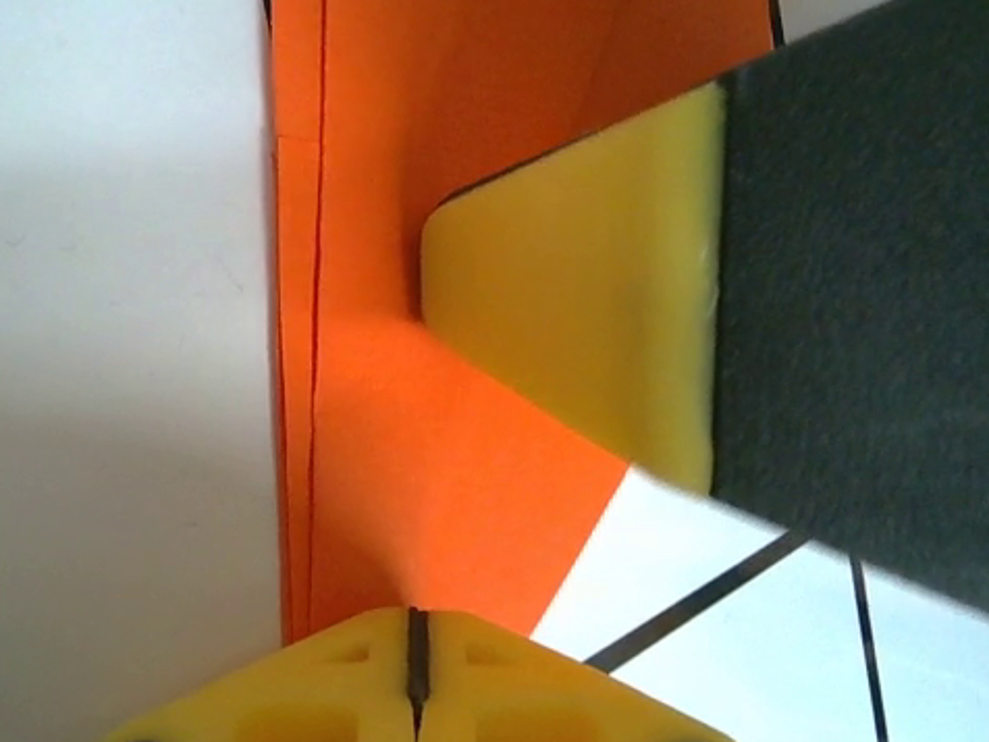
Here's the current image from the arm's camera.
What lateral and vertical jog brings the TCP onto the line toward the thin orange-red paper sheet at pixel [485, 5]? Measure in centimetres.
right 1 cm, then up 7 cm

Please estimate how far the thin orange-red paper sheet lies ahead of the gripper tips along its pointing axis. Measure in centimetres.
5 cm

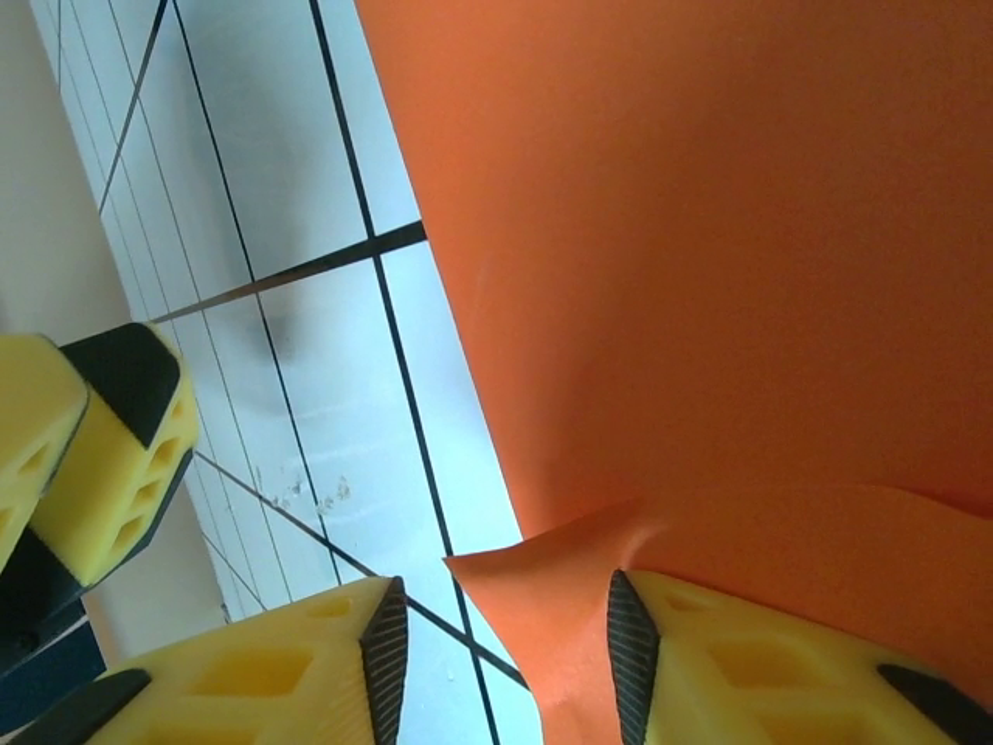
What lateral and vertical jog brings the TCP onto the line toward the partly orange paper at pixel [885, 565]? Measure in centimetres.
right 4 cm, then up 3 cm

